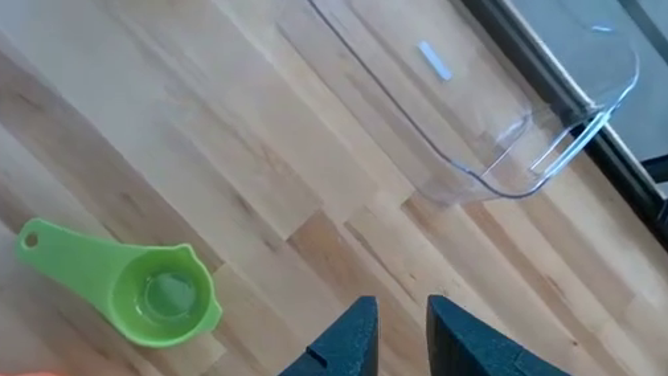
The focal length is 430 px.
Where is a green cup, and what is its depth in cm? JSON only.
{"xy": [144, 283], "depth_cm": 30.9}
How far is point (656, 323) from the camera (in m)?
0.432
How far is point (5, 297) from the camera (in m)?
0.291
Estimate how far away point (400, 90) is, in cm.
38.0
